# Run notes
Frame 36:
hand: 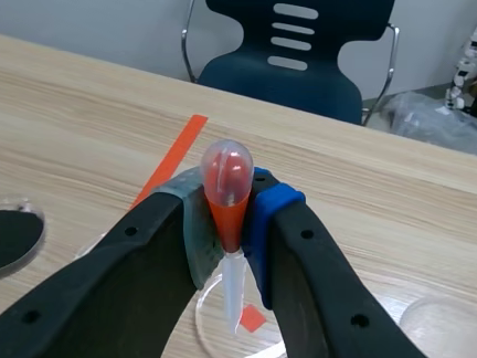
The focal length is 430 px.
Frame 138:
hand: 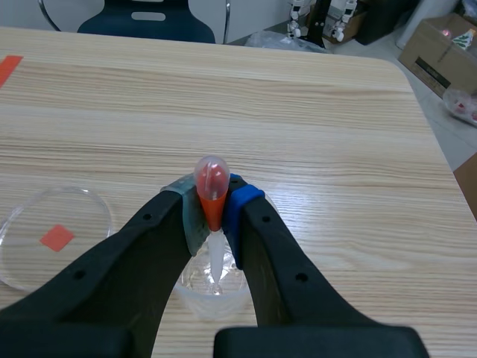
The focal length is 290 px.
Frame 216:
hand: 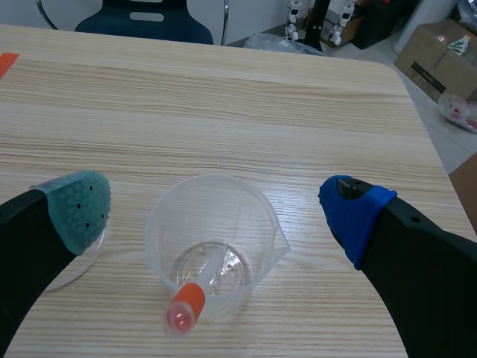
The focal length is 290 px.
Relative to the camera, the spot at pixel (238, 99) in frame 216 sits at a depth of 0.365 metres.
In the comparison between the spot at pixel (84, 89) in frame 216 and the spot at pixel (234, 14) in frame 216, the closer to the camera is the spot at pixel (84, 89) in frame 216.
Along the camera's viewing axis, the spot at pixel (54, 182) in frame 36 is 0.465 metres out.
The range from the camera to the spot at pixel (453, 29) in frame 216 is 1.595 metres.
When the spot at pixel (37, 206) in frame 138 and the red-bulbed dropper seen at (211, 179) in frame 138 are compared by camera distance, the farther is the spot at pixel (37, 206) in frame 138.
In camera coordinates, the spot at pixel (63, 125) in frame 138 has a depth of 0.316 metres.
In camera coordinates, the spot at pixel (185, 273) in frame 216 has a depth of 0.237 metres.
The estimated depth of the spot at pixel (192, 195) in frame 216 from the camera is 0.181 metres.
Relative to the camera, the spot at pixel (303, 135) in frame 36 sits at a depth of 0.544 metres.
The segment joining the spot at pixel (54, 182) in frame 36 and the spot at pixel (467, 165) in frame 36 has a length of 0.485 metres.
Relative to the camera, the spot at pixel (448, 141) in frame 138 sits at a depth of 1.352 metres.
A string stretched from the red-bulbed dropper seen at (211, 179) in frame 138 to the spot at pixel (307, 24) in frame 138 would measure 1.790 metres.
